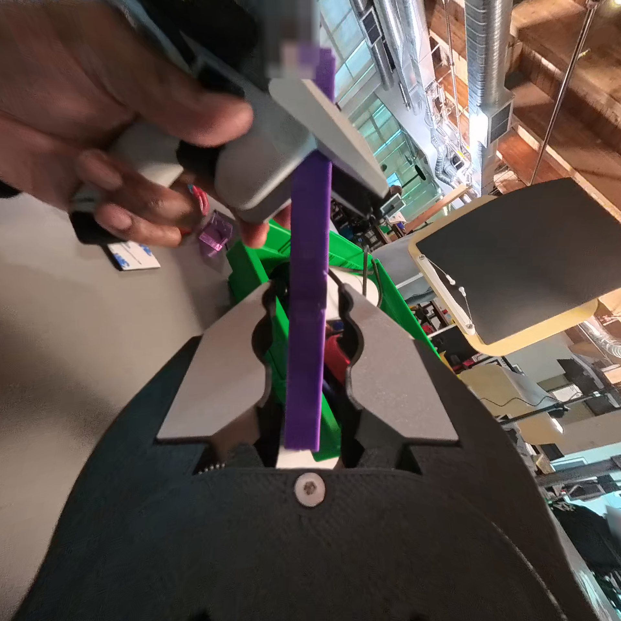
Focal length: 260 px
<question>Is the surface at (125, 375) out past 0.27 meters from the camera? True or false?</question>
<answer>False.</answer>
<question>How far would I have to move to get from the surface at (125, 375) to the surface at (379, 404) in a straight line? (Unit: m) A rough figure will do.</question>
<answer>0.16</answer>
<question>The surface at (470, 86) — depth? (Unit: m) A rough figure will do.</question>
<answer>3.33</answer>
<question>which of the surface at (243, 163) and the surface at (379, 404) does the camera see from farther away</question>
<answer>surface at (243, 163)</answer>
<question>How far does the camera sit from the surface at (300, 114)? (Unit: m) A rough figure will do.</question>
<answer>0.10</answer>
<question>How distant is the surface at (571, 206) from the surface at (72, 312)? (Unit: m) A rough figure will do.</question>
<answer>0.89</answer>
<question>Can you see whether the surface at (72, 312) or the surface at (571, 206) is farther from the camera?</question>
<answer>surface at (571, 206)</answer>
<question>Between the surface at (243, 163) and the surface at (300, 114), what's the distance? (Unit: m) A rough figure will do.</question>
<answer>0.03</answer>
